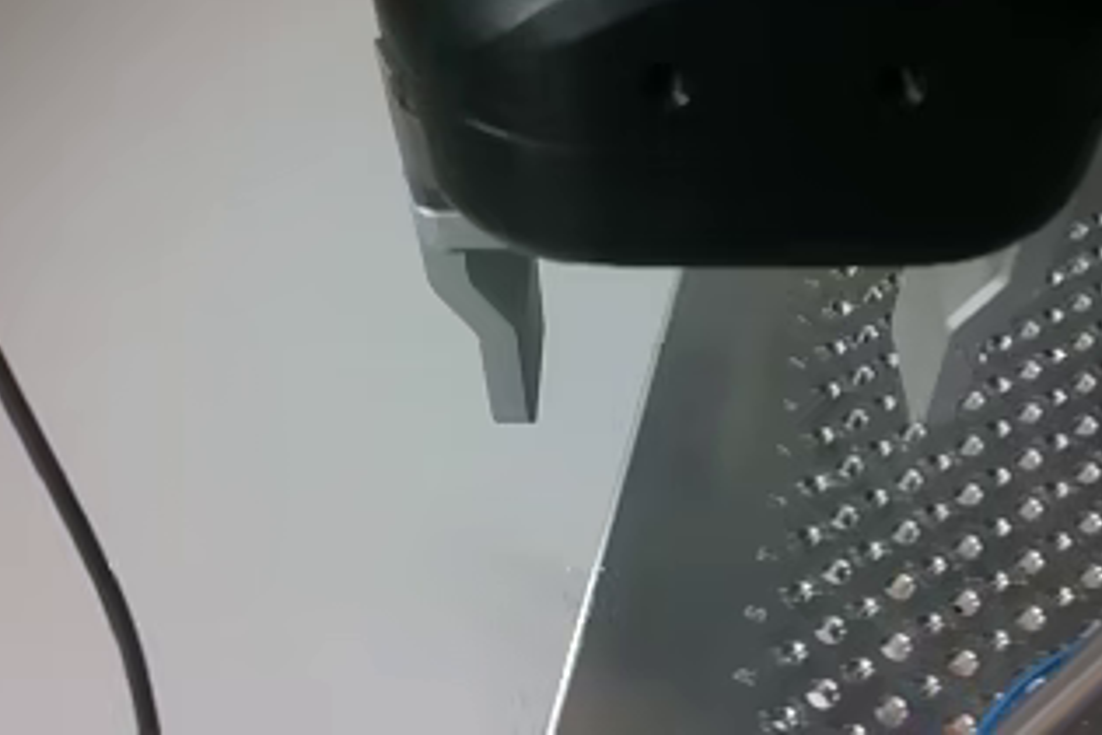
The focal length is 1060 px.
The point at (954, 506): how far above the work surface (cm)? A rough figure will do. approximately 0 centimetres
